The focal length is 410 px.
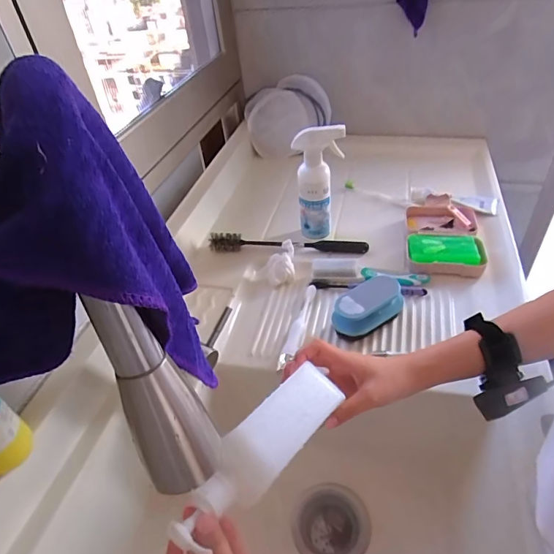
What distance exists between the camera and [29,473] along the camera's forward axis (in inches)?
18.15

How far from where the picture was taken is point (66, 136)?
197 millimetres

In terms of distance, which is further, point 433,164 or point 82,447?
point 433,164

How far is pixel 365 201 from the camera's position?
0.85 meters

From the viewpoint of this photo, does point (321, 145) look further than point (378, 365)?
Yes

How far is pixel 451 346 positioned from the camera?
0.43m

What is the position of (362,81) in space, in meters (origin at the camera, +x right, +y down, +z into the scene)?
(0.248, -0.562, 1.196)

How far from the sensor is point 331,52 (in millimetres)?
1101

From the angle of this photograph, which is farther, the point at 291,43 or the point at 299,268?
the point at 291,43

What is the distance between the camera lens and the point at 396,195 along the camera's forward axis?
2.808ft

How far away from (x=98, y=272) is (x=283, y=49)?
39.43 inches

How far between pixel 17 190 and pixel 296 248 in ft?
1.90

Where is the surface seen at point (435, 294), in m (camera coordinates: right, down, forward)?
(0.247, 0.028, 0.641)

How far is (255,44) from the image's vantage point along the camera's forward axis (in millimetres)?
966

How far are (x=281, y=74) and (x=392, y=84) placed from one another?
1.189 feet

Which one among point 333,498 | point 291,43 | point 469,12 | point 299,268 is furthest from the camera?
point 291,43

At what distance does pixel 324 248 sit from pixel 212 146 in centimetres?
39.2

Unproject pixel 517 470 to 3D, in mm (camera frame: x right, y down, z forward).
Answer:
(262, 210, 446)

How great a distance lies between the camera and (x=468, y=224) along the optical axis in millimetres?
737

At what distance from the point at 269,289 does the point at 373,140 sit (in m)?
0.55

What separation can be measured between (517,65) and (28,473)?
1217 mm

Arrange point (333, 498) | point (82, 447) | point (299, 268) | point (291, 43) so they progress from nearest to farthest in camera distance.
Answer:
point (82, 447) < point (333, 498) < point (299, 268) < point (291, 43)

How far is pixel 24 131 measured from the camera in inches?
7.45
